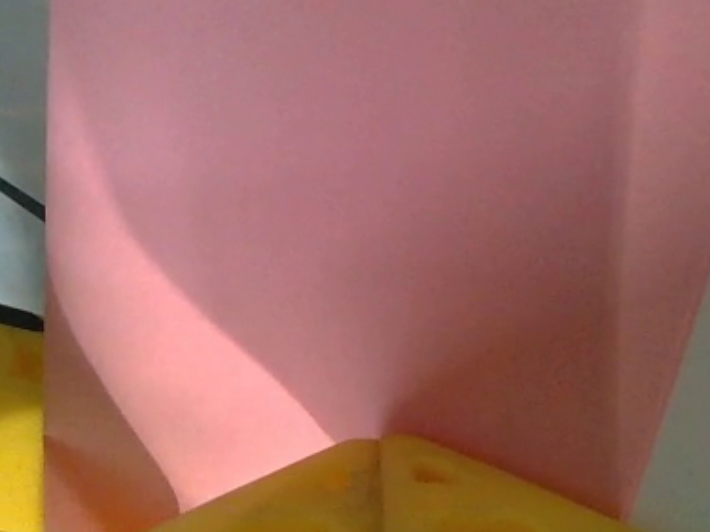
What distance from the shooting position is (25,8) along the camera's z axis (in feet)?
0.551

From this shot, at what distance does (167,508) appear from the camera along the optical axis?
0.142 m

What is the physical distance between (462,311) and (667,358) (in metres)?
0.023

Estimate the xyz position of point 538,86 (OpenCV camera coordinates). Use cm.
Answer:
(1.8, -1.8, 7.3)

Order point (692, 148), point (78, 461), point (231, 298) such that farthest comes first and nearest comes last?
1. point (78, 461)
2. point (231, 298)
3. point (692, 148)

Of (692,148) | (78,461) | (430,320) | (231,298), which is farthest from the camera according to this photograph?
(78,461)

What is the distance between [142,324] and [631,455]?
0.307ft

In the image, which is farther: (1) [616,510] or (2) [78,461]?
(2) [78,461]

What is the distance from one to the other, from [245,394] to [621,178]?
70 millimetres

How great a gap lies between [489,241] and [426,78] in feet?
0.064

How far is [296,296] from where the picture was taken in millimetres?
105

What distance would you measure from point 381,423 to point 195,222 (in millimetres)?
48

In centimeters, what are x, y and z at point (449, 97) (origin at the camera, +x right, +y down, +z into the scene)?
(1.0, -1.9, 8.1)

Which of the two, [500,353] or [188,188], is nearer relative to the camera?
[500,353]

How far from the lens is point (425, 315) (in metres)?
0.089

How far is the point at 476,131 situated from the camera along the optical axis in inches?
3.13

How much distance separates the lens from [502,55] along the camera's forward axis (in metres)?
0.075

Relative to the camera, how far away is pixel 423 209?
86 millimetres

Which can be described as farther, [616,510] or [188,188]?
[188,188]

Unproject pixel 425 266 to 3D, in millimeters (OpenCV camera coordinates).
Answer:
(8, 0, 88)

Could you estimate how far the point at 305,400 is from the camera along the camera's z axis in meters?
0.107

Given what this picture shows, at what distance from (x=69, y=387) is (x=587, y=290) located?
0.105 metres

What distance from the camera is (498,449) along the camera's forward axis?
85 mm
